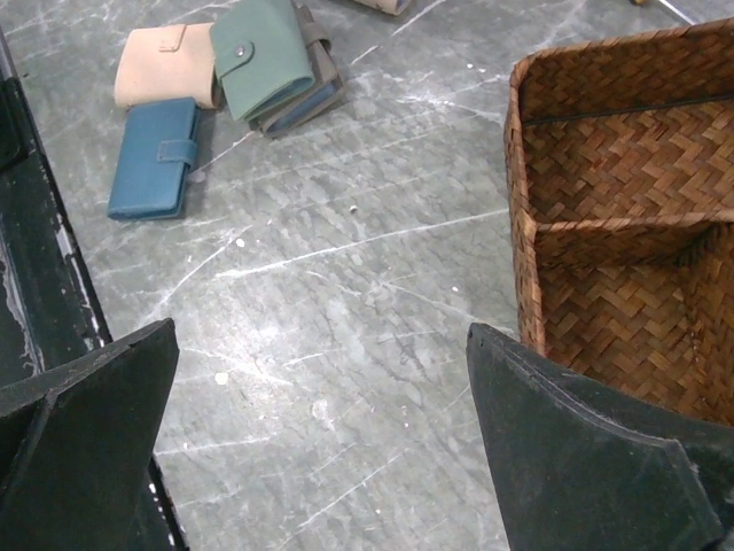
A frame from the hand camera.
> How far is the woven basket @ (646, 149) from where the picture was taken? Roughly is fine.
34cm.
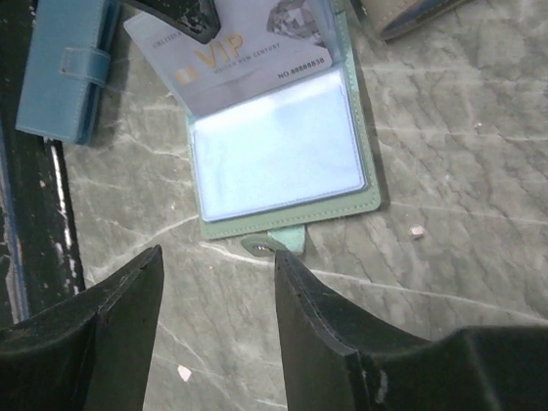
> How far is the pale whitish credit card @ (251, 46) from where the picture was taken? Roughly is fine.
21cm.
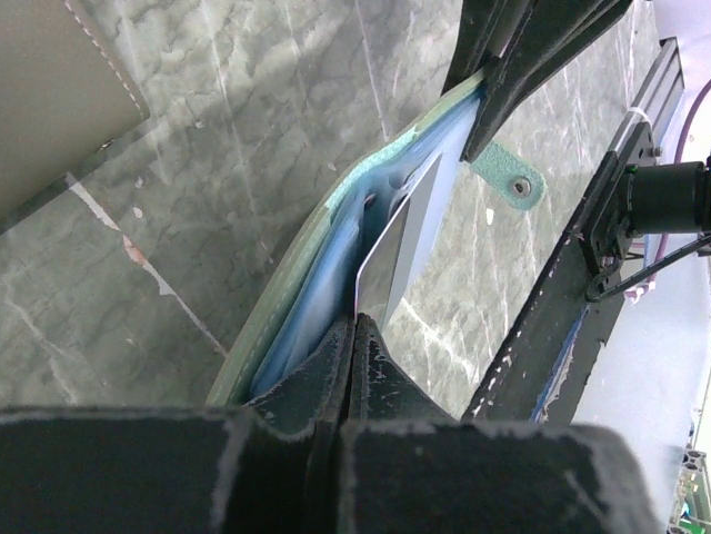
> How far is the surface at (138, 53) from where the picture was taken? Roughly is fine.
15cm.
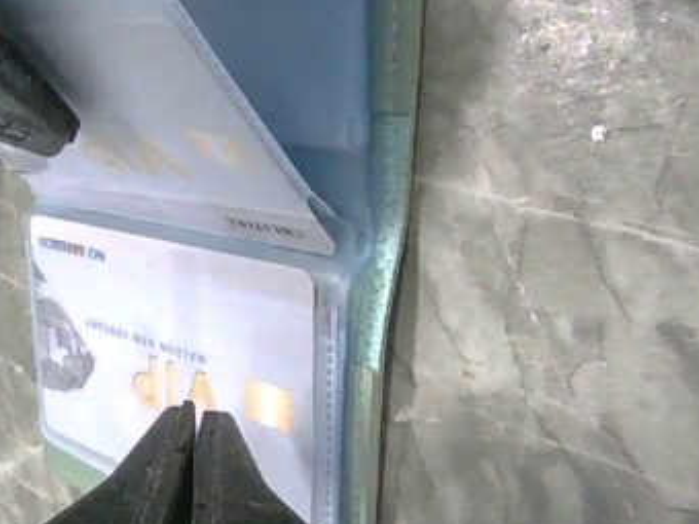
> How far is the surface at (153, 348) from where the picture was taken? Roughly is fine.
18cm.
